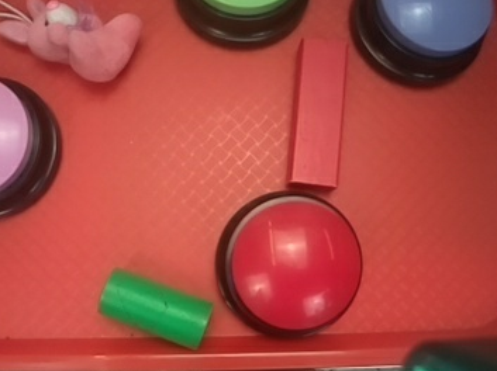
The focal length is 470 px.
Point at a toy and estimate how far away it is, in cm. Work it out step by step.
Position in the image: (65, 34)
Endpoints: (50, 61), (61, 3)
Span in pixels = √((61 − 50)² + (61 − 3)²) = 59 px
Physical span ≈ 3.4 cm
Depth = focal length × physical span / span in pixels = 470 × 3.4 / 59 = 27.1 cm
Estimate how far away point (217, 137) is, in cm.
29.2
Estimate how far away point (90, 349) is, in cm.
27.7
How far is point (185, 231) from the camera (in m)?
0.289
